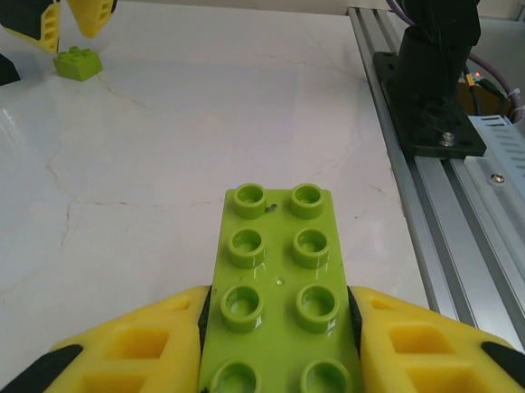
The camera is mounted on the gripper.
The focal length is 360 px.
Q1. Which way would a fan aimed from the long lime green lego brick located at (277, 276) at the aluminium rail located at (492, 193) push the air, right or left as seen by the camera? Answer in JSON.
A1. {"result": "right"}

Q2. Starting your eye at the long lime green lego brick located at (277, 276) in the image and moving it to the aluminium rail located at (492, 193), does your gaze move right or left? Answer in JSON.
A2. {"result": "right"}

Q3. If the camera's view of one object were obstructed by the other after lining them up, which would be getting obstructed, the long lime green lego brick located at (277, 276) or the aluminium rail located at (492, 193)? Answer in JSON.
A3. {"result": "the aluminium rail"}

